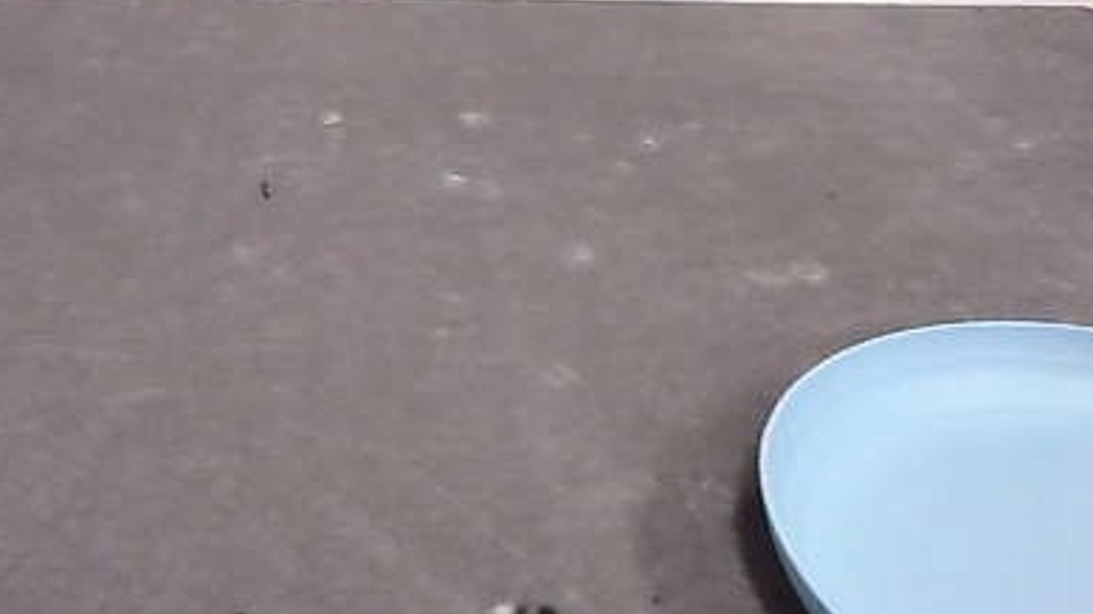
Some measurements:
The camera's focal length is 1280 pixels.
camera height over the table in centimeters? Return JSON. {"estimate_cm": 21.1}
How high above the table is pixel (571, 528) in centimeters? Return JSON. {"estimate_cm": 0.0}
